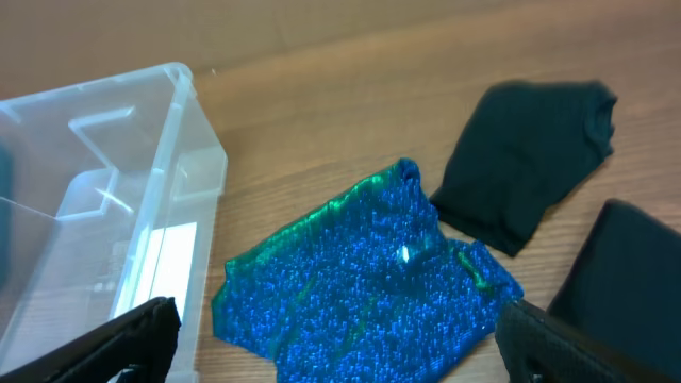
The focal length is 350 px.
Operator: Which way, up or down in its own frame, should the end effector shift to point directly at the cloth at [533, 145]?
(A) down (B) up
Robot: A
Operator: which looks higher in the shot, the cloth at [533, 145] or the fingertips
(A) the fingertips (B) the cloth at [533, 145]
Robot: B
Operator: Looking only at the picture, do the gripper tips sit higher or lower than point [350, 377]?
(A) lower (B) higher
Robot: B
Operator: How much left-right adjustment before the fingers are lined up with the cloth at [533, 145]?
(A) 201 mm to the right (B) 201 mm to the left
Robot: A
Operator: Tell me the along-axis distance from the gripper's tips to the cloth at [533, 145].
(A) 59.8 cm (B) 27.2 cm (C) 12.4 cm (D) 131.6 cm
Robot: B
